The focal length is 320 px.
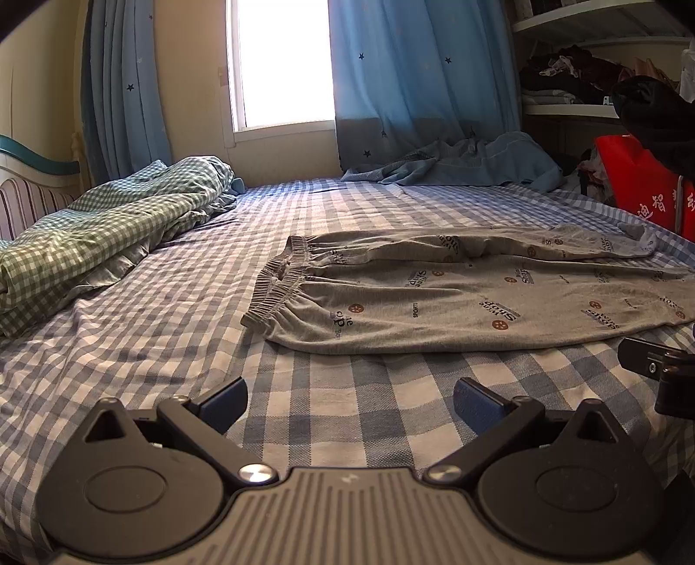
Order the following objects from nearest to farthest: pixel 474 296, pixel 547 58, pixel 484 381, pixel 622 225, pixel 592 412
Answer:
1. pixel 592 412
2. pixel 484 381
3. pixel 474 296
4. pixel 622 225
5. pixel 547 58

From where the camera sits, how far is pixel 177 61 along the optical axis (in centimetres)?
104.8

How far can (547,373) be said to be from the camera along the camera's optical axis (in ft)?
0.736

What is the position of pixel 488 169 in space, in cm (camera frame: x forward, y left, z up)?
(117.9, -56.8, 54.7)

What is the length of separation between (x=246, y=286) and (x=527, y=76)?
1623 millimetres

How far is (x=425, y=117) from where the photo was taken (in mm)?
1359

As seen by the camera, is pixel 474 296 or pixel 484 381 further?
pixel 474 296

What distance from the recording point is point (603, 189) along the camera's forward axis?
35.04 inches

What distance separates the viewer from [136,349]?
0.298 metres

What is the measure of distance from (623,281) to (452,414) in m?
0.376

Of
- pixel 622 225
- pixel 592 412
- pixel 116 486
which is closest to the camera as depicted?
pixel 116 486

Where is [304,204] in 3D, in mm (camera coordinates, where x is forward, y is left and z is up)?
(909, 140, 285)

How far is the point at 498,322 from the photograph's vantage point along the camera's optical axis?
294mm

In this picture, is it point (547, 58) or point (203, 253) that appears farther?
point (547, 58)

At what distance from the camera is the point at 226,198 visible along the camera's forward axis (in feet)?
3.293

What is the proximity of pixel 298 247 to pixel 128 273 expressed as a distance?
1.226 feet

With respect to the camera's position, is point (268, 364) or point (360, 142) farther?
point (360, 142)

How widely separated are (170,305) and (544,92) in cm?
164.1

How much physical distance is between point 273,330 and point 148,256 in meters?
0.499

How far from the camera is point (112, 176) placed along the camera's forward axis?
3.604ft

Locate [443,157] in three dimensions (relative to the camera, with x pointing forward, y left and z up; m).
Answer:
(1.327, -0.416, 0.657)

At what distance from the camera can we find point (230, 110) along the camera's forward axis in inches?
48.41

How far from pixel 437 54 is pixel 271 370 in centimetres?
162.9
